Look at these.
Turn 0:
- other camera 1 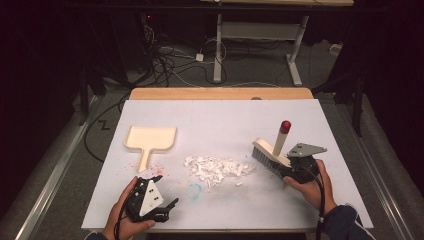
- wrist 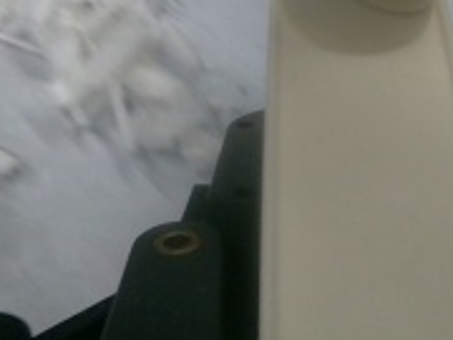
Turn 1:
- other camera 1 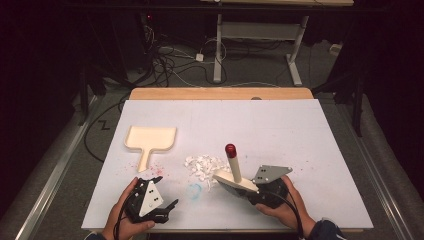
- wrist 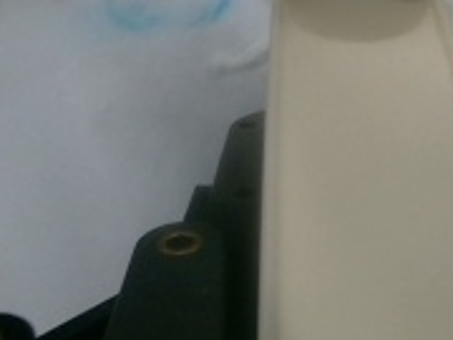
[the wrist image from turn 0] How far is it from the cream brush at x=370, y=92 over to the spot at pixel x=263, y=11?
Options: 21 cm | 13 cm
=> 13 cm
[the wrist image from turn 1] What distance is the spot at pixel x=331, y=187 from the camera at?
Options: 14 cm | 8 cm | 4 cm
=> 8 cm
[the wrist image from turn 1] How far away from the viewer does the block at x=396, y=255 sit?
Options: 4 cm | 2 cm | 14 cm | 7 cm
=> 7 cm
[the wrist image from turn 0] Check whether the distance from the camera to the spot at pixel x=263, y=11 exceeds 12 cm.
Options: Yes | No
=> Yes
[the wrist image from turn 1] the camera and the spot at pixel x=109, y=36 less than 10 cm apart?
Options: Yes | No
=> No
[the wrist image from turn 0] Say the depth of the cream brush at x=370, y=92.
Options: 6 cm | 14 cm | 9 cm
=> 9 cm
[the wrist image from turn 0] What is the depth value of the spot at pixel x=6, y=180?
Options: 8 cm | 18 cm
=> 18 cm
